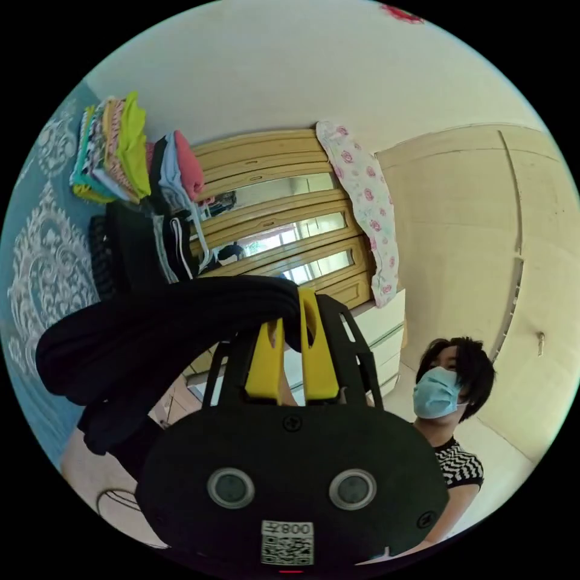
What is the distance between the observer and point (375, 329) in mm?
2206

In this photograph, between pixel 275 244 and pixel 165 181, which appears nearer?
pixel 165 181

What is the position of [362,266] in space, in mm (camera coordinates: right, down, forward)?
(841, -357, 1922)

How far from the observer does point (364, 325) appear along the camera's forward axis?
82.17 inches

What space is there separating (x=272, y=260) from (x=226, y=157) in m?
1.11

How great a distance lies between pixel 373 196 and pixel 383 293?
3.885ft

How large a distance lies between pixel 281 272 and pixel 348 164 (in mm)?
1391

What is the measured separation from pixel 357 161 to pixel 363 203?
513mm

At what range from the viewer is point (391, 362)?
2.70m

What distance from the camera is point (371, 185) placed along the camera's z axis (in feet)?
5.20

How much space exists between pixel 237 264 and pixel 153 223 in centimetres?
99.6

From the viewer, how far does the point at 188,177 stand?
802mm

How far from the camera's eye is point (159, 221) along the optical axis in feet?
2.37

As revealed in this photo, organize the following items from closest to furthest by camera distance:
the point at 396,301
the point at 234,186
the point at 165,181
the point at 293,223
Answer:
the point at 165,181, the point at 234,186, the point at 293,223, the point at 396,301

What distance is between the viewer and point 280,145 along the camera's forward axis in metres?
1.24

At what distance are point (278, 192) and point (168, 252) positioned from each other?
1.20 meters

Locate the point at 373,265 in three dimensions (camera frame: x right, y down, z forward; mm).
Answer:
(999, -371, 1925)

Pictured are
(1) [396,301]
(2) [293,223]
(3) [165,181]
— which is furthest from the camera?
(1) [396,301]

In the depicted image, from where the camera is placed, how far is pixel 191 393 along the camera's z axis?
181.0 cm

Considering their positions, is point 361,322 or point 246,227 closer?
point 246,227

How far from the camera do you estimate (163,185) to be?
697 mm

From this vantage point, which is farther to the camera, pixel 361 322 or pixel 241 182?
pixel 361 322

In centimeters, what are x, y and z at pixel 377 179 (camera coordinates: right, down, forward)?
(101.9, -139.2, 160.1)
